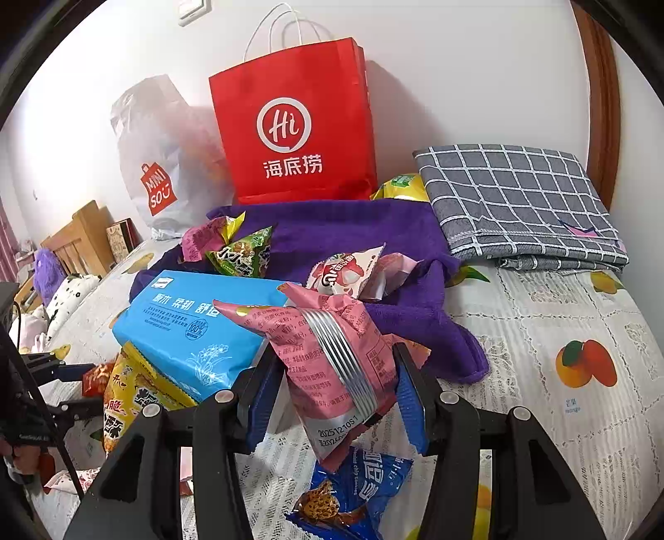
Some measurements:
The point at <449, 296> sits 8.5 inches from the camera.
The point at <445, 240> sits 9.5 inches from the camera.
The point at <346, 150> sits 12.3 inches from the camera.
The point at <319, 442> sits 3.7 inches from the camera.
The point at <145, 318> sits 5.9 inches from the camera.
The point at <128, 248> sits 25.2 inches from the camera.
